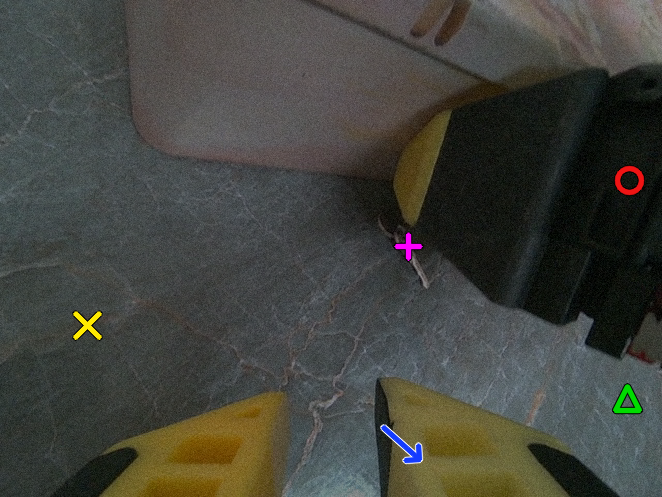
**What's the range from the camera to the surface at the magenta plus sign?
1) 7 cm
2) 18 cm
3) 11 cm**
2

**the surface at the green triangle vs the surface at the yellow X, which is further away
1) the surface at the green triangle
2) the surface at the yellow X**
1

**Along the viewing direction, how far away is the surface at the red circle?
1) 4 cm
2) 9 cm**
2

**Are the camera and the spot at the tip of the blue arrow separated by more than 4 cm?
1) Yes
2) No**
1

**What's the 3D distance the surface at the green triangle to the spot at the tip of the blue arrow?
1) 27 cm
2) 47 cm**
1

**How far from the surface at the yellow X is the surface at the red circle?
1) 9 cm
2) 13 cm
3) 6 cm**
2

